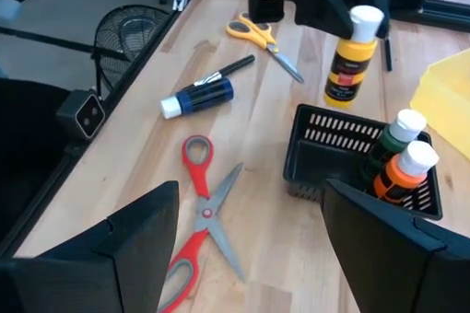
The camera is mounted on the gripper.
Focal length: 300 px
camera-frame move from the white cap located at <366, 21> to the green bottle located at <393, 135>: 5.2 cm to the right, 9.3 cm down and 5.3 cm forward
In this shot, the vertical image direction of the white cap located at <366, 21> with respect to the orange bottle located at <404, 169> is up.
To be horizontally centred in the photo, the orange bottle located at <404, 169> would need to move left.
